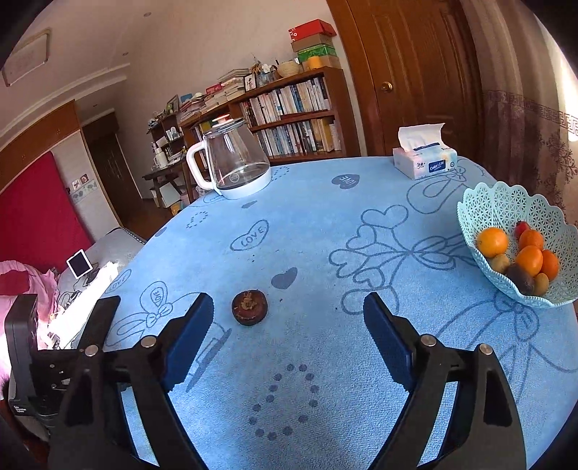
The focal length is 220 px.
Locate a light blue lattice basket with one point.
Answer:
[484, 203]

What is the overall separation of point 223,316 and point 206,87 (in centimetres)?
219.3

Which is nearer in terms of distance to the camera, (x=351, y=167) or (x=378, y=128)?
(x=351, y=167)

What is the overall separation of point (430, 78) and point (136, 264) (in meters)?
1.522

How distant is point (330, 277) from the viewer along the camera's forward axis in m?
0.255

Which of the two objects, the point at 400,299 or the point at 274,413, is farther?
the point at 400,299

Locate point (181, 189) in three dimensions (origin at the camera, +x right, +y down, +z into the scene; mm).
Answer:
(-1557, -708, 2992)

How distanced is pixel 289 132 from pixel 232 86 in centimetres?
55.9

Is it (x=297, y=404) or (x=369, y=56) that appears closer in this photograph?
(x=297, y=404)

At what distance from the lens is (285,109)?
4.231 feet

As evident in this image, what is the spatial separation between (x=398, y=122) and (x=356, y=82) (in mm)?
354

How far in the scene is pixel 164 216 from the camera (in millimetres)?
2964

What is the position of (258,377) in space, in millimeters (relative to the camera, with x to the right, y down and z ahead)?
(-26, 129, 174)

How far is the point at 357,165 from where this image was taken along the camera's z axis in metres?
0.509

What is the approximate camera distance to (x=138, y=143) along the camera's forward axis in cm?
323.6

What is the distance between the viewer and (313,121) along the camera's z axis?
4.025ft

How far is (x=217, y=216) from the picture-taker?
47.2 centimetres

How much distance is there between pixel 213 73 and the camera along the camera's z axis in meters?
1.527
